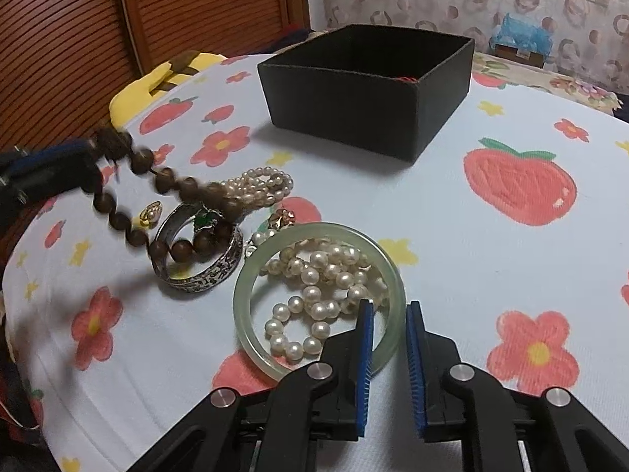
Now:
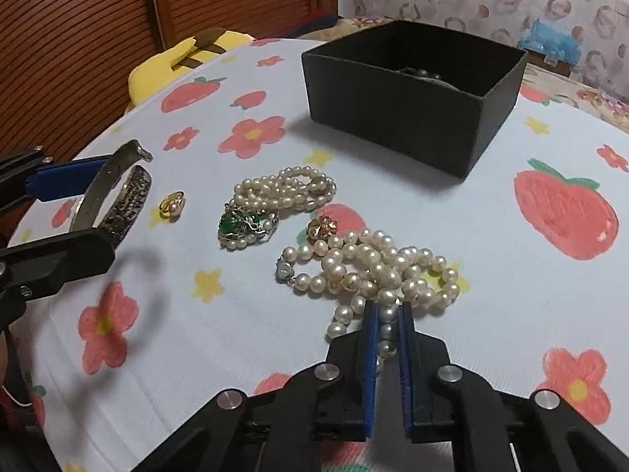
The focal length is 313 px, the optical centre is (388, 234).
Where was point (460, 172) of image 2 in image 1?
[409, 157]
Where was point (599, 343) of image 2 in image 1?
[560, 305]
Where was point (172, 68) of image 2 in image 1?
[150, 93]
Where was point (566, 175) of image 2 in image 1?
[519, 150]
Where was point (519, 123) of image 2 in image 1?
[472, 108]
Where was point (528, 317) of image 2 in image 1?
[478, 282]
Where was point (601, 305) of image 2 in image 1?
[559, 267]
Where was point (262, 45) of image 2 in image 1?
[231, 63]
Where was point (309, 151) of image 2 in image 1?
[270, 154]
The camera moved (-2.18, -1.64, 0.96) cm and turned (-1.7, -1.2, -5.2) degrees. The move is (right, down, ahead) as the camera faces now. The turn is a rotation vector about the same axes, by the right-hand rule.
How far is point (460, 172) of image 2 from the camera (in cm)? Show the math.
Same point in image 1: (409, 157)
Lens distortion: small
Corrected for the turn = (409, 157) rotated by (1.7, 1.2, 5.2) degrees = (423, 149)
Parallax in x = 423 - 460 = -37 px
Pixels from centre = 423 - 388 = 35 px
Depth = (focal length * move right - pixels from centre * move ahead) / parallax = (313 * (-2.18) - 35 * 0.96) / (-37) = (-682.34 - 33.6) / (-37) = -715.94 / (-37) = 19.3 cm
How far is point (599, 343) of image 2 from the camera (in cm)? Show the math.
Same point in image 1: (560, 305)
Lens distortion: too large to triangulate
Estimated depth ≈ 12.2 cm
